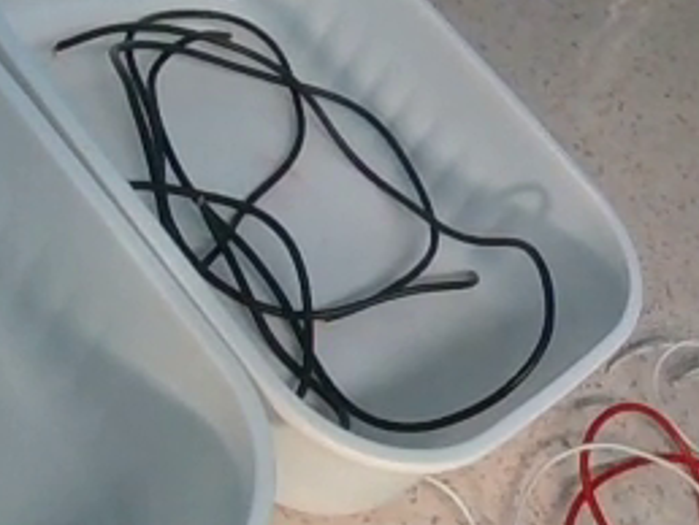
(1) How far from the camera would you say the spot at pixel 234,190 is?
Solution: 39.2 cm, roughly.
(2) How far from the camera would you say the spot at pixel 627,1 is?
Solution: 59.5 cm, roughly.
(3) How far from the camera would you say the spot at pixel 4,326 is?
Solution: 32.3 cm, roughly.
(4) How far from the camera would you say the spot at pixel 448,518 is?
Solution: 35.1 cm, roughly.
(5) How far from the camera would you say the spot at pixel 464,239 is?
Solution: 39.4 cm, roughly.
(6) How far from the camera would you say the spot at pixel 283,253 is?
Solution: 38.4 cm, roughly.
